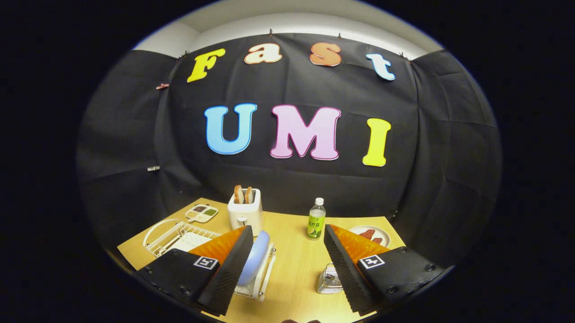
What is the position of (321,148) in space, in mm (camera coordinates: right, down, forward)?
(148, -107, 693)

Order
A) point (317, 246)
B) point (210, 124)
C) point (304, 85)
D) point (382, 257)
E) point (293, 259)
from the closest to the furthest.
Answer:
point (382, 257) < point (293, 259) < point (317, 246) < point (304, 85) < point (210, 124)

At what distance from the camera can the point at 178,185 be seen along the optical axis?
30.83 inches

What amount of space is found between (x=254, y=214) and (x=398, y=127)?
885 millimetres

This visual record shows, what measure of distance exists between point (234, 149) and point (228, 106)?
0.268 metres

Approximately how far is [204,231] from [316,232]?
1.464ft

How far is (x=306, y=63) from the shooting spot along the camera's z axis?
596mm

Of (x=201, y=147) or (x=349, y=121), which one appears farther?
(x=201, y=147)

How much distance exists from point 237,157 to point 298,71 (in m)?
0.617

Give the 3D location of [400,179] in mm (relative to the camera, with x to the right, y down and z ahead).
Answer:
(675, 82, 720)

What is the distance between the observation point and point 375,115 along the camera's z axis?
64.7 centimetres

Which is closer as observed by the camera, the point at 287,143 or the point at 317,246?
the point at 317,246

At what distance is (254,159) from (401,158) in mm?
838

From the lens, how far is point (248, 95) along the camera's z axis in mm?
653

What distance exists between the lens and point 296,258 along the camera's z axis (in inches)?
15.85

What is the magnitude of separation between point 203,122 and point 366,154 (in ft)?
3.010

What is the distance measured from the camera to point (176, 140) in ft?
2.374

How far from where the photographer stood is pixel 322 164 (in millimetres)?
712

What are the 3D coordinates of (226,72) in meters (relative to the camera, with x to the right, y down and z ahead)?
(-0.377, -0.635, 0.620)

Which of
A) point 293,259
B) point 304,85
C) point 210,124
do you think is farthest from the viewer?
point 210,124

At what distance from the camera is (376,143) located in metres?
0.680

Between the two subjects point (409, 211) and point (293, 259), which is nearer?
point (293, 259)

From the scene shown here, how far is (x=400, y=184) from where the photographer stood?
72.8 centimetres
